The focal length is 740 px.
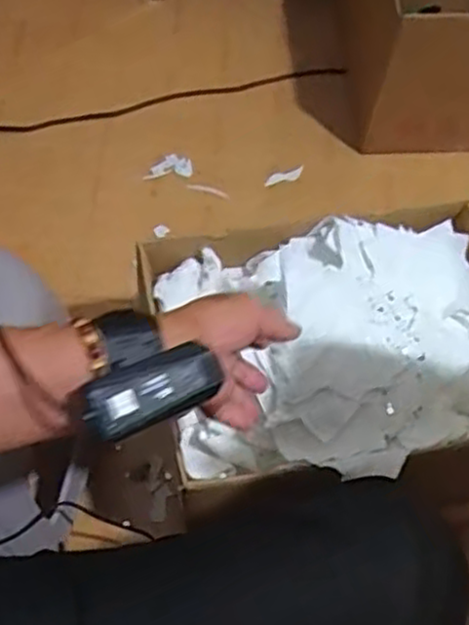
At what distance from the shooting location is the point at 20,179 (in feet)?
3.438

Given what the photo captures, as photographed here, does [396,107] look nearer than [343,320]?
No

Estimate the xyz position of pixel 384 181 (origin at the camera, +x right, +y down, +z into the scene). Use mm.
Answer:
(208, -179, 1053)

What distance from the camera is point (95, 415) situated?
36.7 cm

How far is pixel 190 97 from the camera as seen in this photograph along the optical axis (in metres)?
1.091

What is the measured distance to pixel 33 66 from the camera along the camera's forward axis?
3.656 ft

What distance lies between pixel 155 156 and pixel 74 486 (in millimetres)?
492

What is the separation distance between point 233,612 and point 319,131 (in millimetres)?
803

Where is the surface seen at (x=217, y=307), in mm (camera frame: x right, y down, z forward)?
(-10, -2, 458)

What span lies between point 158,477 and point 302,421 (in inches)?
10.37

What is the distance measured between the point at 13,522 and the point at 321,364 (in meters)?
0.301

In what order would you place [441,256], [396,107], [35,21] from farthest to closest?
[35,21]
[396,107]
[441,256]

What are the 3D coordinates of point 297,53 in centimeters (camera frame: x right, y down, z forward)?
(9.5, -39.1, 116.4)

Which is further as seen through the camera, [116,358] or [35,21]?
[35,21]

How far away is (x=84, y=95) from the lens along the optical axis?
1.147 metres

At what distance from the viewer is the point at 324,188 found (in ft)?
3.461

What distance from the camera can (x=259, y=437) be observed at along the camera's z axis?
2.291ft

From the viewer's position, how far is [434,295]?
0.742 m

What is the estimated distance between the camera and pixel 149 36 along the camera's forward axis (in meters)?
1.167

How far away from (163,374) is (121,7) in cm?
93.1

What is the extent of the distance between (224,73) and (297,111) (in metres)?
0.162

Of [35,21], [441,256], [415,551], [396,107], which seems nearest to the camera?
[415,551]
